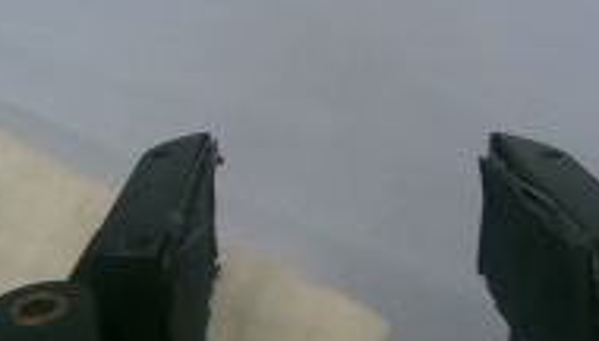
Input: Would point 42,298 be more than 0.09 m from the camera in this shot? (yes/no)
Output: no
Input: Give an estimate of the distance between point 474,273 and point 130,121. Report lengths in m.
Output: ~0.082 m
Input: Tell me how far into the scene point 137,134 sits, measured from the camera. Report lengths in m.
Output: ~0.155 m
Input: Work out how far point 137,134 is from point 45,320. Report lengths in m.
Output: ~0.091 m
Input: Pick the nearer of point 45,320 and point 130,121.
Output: point 45,320
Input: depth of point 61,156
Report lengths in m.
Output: ~0.154 m
